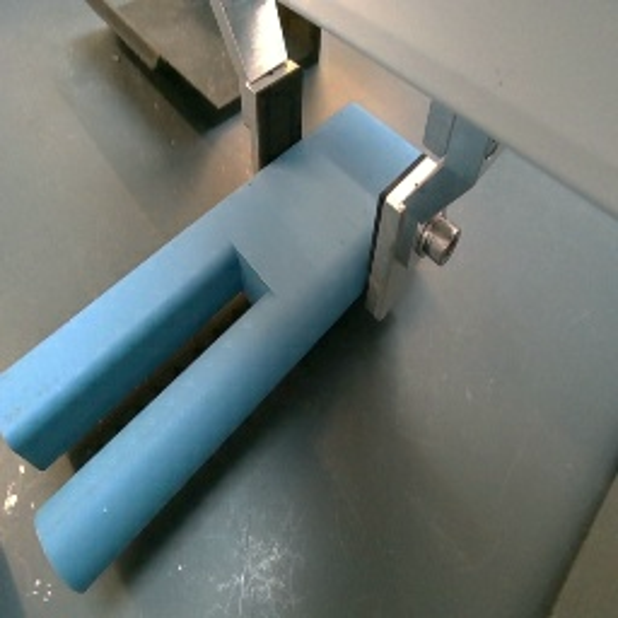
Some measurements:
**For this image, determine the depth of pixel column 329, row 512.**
Around 11.8 cm

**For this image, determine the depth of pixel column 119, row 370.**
Around 11.0 cm

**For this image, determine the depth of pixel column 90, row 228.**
Around 17.1 cm

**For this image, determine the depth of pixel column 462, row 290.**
Around 15.7 cm

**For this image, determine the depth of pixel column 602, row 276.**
Around 16.2 cm

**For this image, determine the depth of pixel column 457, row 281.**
Around 16.0 cm

